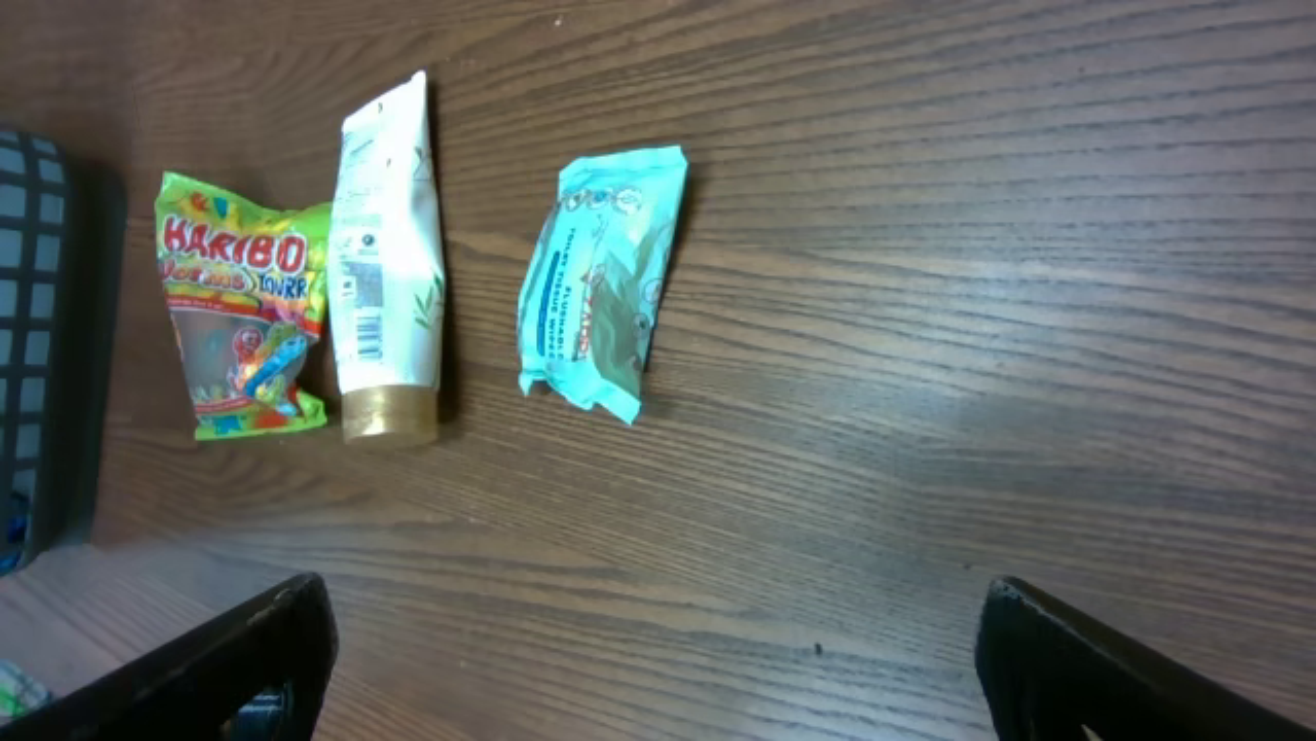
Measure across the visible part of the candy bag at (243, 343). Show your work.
Actual size ≈ 15.9 cm
Opposite edges: (243, 200), (243, 435)
Apparent size = 435 − 200 = 235 px
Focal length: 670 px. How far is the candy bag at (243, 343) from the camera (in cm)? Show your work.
Depth = focal length × actual size ÷ apparent size = 670 × 15.9 ÷ 235 = 45.3 cm
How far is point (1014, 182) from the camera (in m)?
0.259
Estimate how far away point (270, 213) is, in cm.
45.2
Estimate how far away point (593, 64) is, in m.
0.347
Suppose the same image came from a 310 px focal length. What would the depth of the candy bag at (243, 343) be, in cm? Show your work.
Depth = focal length × actual size ÷ apparent size = 310 × 15.9 ÷ 235 = 21.0 cm
